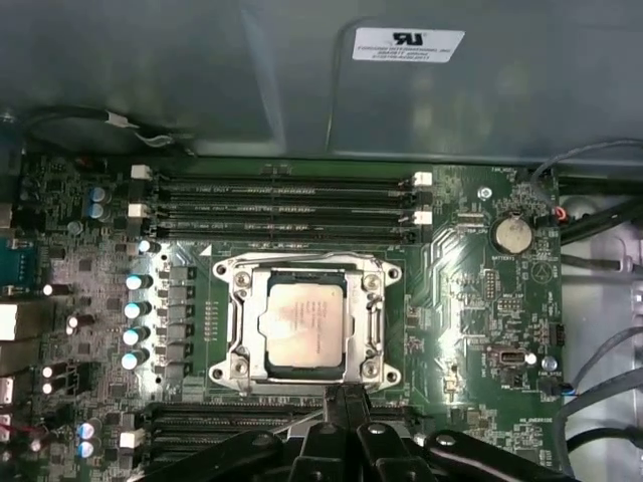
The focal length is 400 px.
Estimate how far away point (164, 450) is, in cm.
20.6
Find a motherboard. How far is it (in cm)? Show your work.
Position in the image: (202, 291)
Opposite edges: (282, 160), (282, 425)
Apparent span = 425 - 160 = 265 px
True span: about 14.3 cm
Depth = focal length * true span / apparent span = 400 * 14.3 / 265 = 21.6 cm
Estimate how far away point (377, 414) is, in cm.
21.1
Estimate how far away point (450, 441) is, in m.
0.105
